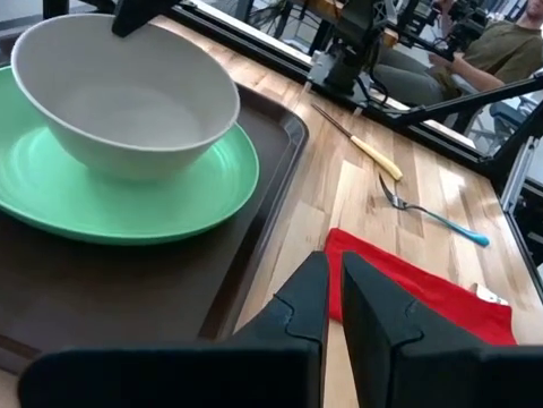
lateral and vertical TCP move to the white bowl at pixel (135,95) = Left 0.181 m and up 0.036 m.
alignment offset from the gripper's centerline to the napkin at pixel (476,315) = Right 0.181 m and down 0.196 m.
the green plate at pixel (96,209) lateral side relative to the gripper = Left.
the tray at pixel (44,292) depth from viewpoint = 0.245 m.
